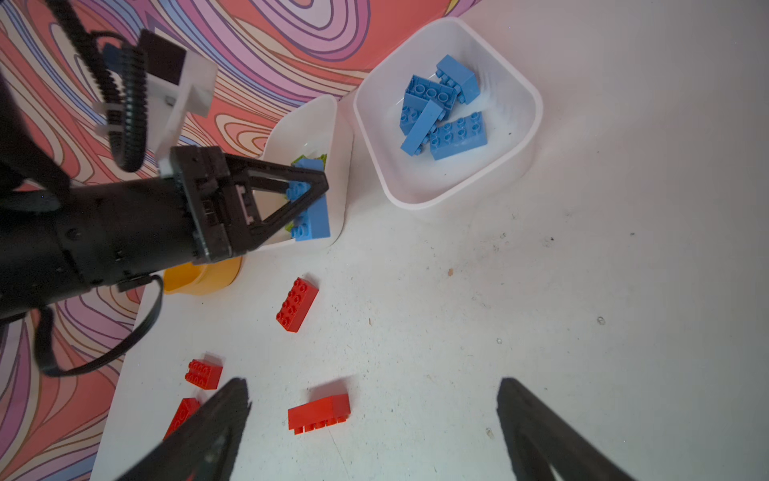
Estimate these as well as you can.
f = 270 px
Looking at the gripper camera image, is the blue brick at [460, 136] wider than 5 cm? No
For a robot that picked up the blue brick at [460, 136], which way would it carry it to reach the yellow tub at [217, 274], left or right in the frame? left
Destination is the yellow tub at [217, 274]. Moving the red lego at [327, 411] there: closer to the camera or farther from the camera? farther
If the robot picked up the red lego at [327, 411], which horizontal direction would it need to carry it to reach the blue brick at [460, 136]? right
